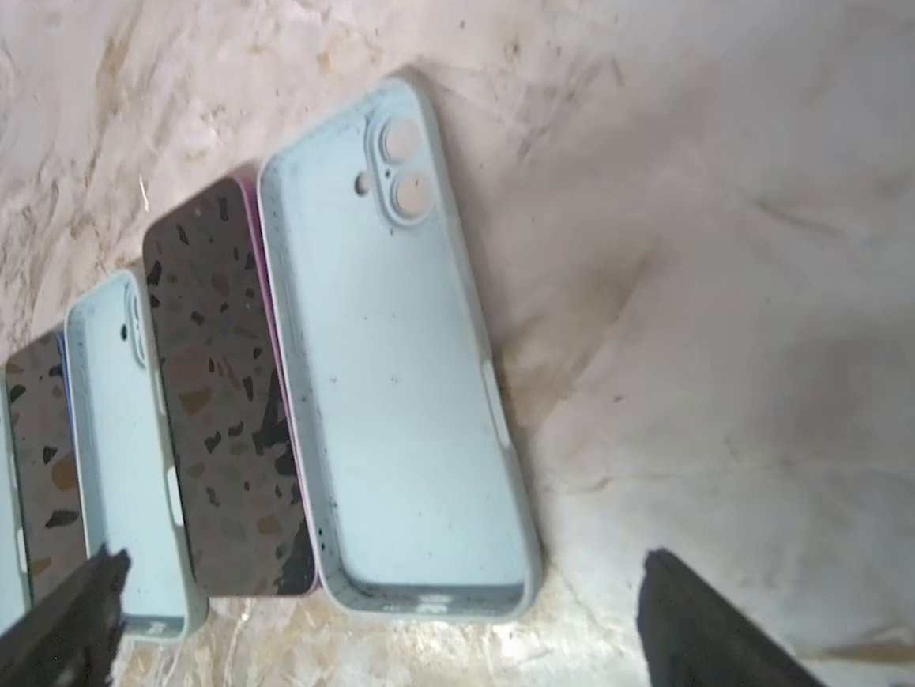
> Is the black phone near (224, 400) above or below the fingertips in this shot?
The black phone near (224, 400) appears above the fingertips in the shot.
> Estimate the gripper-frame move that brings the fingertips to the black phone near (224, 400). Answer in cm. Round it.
Move the gripper 6cm left, 5cm down and 11cm forward.
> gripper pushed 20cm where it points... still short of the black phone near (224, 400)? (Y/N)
N
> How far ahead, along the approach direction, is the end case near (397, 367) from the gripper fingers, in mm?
The end case near (397, 367) is 81mm ahead.
